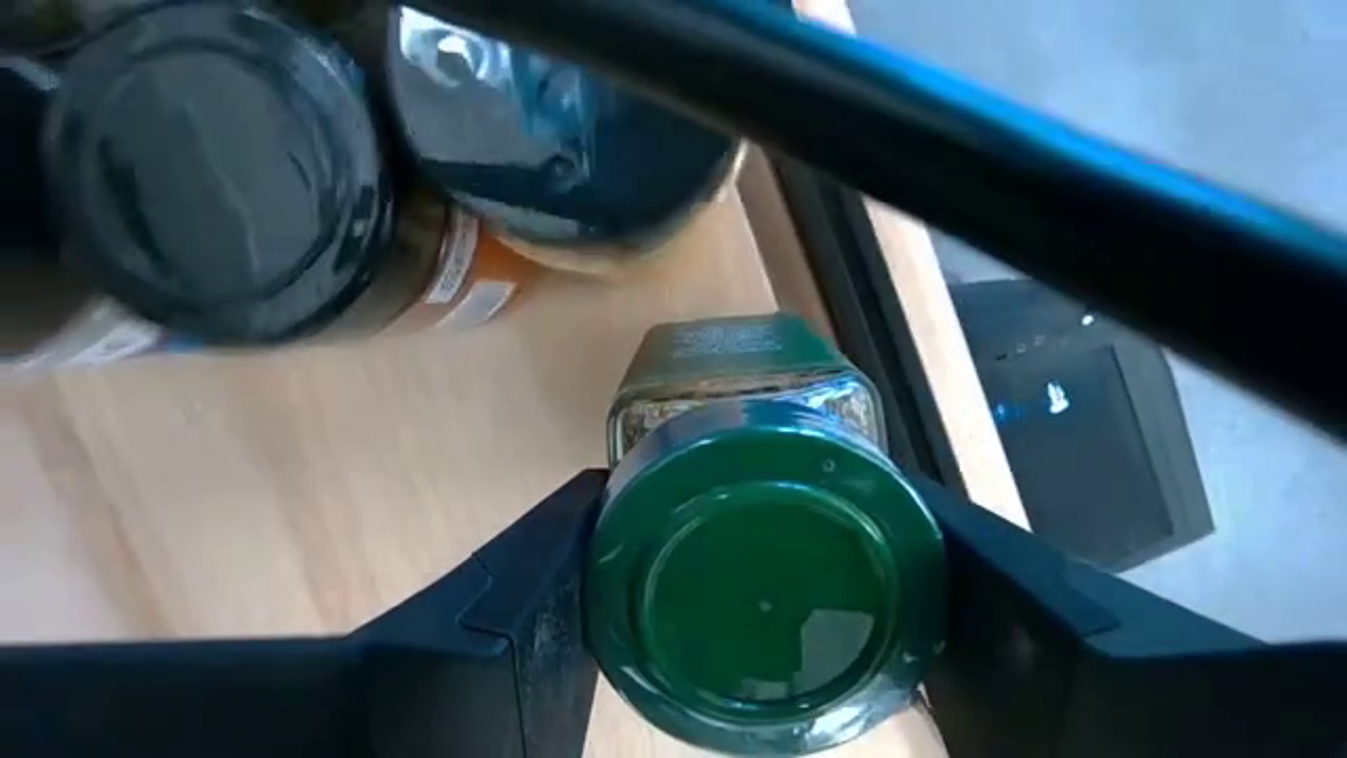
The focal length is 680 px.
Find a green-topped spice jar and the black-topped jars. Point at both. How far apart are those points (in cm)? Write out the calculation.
Green-topped spice jar: at (765, 611), depth ≈ 7.4 cm
Black-topped jars: at (222, 190), depth ≈ 8.0 cm
Offset across the image ≈ 8.0 cm
Depth offset = 8.0 - 7.4 = 0.6 cm
Distance = √(offset across the image² + depth offset²) = √(8.0² + 0.6²) = 8.0 cm
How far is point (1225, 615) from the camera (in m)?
1.19
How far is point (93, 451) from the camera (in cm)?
23.3
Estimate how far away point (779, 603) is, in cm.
7.4
